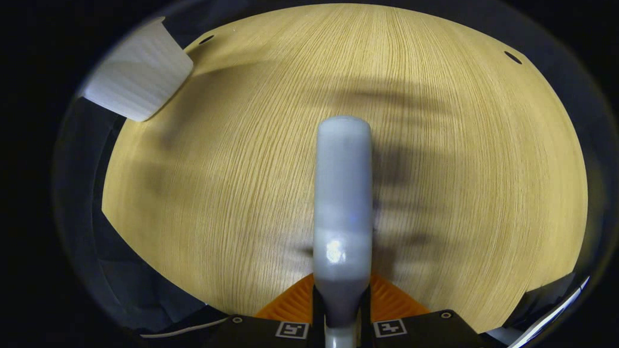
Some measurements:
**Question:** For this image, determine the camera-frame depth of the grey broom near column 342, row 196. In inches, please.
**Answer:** roughly 3.9 inches

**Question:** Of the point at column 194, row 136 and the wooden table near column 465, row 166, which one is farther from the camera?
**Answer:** the point at column 194, row 136

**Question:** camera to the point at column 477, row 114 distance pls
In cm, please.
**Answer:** roughly 13.0 centimetres

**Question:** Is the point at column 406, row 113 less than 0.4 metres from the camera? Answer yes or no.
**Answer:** yes

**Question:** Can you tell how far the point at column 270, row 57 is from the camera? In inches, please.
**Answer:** roughly 8.4 inches

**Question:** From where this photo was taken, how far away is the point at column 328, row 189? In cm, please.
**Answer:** roughly 10.1 centimetres

